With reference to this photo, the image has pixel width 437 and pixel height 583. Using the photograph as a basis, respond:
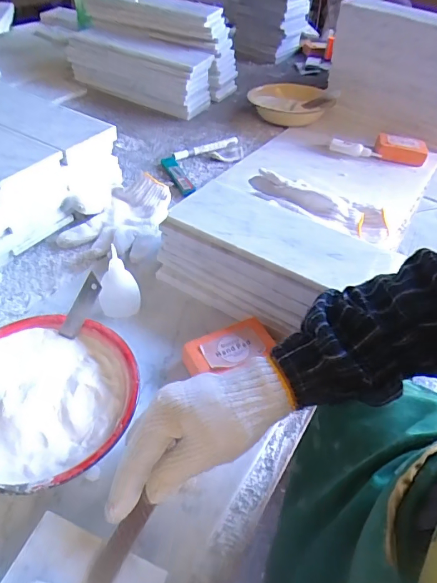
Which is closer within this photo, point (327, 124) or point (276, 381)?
point (276, 381)

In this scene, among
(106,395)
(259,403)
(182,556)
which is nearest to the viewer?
(259,403)

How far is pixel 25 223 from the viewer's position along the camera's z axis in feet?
1.725

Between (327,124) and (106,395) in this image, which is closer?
(106,395)

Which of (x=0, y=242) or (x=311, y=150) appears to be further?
(x=311, y=150)

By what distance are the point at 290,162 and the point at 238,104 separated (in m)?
0.264

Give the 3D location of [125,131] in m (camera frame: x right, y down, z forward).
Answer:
(-0.184, -0.316, 0.807)

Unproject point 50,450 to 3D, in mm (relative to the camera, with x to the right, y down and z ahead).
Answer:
(-137, 131, 334)

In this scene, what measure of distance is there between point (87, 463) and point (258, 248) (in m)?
0.266

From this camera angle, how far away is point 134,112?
85.7cm

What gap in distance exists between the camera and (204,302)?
1.645ft

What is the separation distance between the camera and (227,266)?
46.5 cm

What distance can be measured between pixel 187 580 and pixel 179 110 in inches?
31.49

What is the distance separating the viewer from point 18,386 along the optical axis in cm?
36.0

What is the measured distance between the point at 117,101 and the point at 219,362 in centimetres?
69.2

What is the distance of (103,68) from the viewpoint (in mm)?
851

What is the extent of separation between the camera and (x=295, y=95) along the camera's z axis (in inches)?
35.86

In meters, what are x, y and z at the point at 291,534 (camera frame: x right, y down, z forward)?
(0.092, 0.308, 0.517)

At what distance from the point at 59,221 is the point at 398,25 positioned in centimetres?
69.8

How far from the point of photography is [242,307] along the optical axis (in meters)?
0.476

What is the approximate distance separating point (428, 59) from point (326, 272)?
60.3cm

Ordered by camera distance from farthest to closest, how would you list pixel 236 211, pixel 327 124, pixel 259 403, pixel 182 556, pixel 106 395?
pixel 327 124 → pixel 236 211 → pixel 106 395 → pixel 182 556 → pixel 259 403

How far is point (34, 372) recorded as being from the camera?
1.220ft
